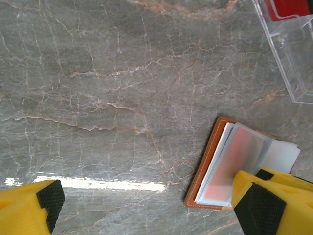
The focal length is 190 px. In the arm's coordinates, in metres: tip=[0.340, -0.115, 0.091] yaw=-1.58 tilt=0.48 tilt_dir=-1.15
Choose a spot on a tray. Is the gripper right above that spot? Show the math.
Tray: pixel (293, 59)
Going straight down, the gripper lands at: (117, 137)
Error right in the image ≈ 0.209 m
Error up in the image ≈ 0.064 m
Image right, in the arm's axes = (cos(yaw), sin(yaw)) = (cos(-1.58), sin(-1.58)) = (-0.009, -1.000)
Image up, in the arm's axes = (-sin(yaw), cos(yaw)) = (1.000, -0.009)
Move = error right × image right + error up × image up = 0.209 × (-0.009, -1.000) + 0.064 × (1.000, -0.009) = (0.062, -0.210) m
Goal = tip + move = (0.340, -0.115) + (0.062, -0.210) = (0.402, -0.325) m
Length of the move = √(0.062² + (-0.210)²) = 0.219 m
Lined up (within 0.02 m)? 0.219 ≥ 0.02, so no
